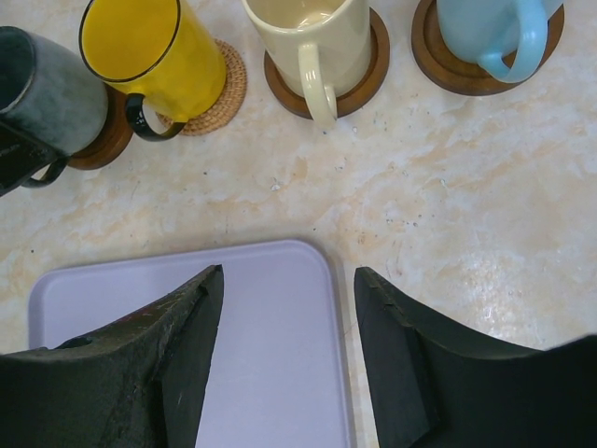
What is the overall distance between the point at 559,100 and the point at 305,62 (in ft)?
0.65

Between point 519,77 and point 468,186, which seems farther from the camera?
point 468,186

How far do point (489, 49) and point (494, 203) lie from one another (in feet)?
0.36

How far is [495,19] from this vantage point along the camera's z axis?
8.51 inches

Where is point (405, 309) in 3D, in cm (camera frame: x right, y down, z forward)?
(2.9, 2.3, 10.0)

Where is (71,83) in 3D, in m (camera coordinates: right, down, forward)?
(-0.192, -0.121, 0.305)

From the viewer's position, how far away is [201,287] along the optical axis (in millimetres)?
119

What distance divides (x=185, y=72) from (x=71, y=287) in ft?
0.79

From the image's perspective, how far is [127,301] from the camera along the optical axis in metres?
0.34

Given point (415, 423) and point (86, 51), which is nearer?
point (415, 423)

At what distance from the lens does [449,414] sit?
6.4 cm

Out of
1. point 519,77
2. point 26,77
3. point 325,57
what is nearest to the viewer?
point 519,77

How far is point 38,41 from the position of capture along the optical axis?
0.943ft

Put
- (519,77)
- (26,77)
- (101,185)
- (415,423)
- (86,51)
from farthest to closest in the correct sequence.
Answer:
(101,185), (26,77), (86,51), (519,77), (415,423)

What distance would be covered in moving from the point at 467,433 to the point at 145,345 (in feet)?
0.21

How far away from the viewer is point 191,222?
33.9 cm

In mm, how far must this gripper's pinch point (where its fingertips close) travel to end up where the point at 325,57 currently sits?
166

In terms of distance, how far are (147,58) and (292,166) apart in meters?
0.16

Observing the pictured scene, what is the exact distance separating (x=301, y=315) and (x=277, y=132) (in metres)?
0.16

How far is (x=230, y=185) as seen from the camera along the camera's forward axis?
1.093 feet

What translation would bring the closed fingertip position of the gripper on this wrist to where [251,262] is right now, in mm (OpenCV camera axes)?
(-37, 11, 168)

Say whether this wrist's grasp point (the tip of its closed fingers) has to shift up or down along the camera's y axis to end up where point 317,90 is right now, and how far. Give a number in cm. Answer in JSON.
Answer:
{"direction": "up", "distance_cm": 10.8}

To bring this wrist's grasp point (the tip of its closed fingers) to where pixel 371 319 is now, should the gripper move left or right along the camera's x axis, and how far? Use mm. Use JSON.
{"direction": "right", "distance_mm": 28}

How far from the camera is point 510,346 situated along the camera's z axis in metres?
0.07

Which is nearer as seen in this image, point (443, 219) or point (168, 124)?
point (443, 219)

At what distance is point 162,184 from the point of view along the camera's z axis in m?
0.35

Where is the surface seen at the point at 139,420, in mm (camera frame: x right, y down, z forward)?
(-31, 38, 70)
